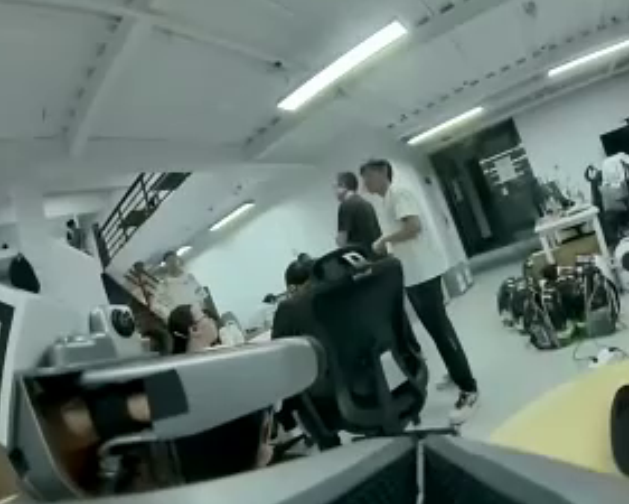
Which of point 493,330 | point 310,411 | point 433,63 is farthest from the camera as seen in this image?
point 433,63

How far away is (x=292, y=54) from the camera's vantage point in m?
2.739

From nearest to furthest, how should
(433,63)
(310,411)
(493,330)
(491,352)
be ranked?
(310,411), (491,352), (493,330), (433,63)

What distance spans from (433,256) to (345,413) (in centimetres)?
109.1

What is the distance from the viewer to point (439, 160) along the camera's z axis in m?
4.825

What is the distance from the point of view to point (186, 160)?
3613 millimetres

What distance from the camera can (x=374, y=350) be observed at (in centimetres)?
136.6

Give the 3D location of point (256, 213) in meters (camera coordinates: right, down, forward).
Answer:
(-0.824, -0.533, 4.916)

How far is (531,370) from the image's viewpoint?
5.581 ft

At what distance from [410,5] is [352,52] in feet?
2.560

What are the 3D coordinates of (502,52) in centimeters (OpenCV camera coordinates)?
(212.0, -249.6, 334.2)

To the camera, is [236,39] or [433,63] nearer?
[236,39]

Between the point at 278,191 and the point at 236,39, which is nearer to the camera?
the point at 236,39

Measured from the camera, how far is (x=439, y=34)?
2546 millimetres

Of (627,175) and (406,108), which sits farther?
(406,108)

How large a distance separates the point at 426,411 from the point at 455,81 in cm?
402.7

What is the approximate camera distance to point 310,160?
4638 mm

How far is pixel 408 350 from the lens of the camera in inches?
57.54

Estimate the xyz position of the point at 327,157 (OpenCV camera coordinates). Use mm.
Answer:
(154, -1280, 4604)

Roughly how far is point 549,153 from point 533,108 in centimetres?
72.6

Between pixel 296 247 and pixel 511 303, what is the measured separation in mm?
2952

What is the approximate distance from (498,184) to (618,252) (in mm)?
2583

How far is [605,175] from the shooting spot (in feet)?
10.089
